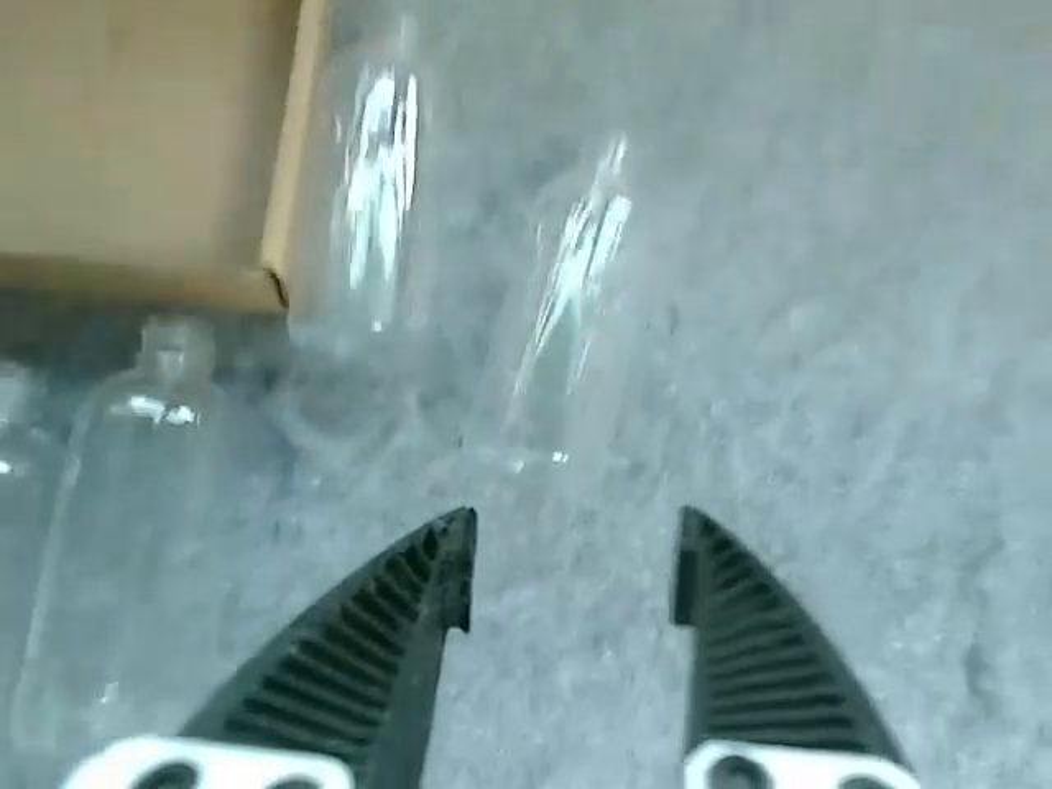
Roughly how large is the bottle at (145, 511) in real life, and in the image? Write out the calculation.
Physical span ≈ 12.2 cm
Endpoints: (95, 748), (187, 319)
Span in the image = √((187 - 95)² + (748 - 319)²) = 439 px
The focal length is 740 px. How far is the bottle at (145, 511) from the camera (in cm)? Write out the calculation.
Depth = focal length × physical span / span in the image = 740 × 12.2 / 439 = 20.6 cm
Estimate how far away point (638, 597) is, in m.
0.23
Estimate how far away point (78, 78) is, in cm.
23.6
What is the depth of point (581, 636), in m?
0.23
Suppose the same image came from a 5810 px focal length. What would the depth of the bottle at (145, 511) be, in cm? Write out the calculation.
Depth = focal length × physical span / span in the image = 5810 × 12.2 / 439 = 161.5 cm
